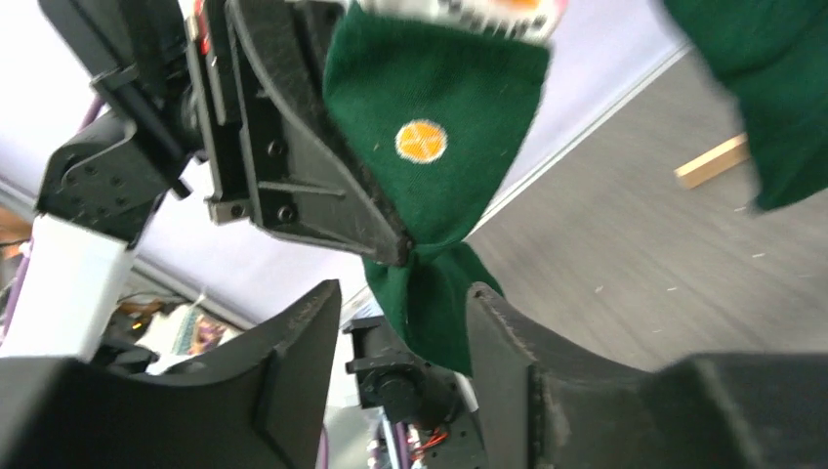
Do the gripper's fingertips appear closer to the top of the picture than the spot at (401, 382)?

Yes.

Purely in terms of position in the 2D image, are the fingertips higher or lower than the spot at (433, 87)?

Lower.

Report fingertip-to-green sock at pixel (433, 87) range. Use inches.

2.9 inches.

